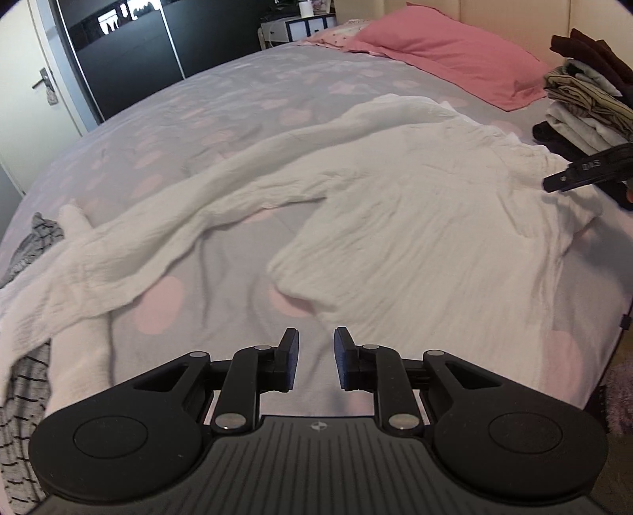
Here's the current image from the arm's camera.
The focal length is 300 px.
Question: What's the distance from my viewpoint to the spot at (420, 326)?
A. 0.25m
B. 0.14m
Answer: A. 0.25m

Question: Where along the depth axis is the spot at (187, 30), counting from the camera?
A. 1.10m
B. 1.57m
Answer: B. 1.57m

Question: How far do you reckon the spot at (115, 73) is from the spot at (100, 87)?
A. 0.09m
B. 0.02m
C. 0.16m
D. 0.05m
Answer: C. 0.16m

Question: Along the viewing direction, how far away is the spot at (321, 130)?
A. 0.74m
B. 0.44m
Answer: B. 0.44m

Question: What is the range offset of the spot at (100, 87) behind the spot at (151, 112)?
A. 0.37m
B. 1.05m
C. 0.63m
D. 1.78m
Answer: C. 0.63m

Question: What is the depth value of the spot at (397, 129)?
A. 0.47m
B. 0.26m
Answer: A. 0.47m

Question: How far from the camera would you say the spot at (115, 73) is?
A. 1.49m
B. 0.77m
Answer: A. 1.49m

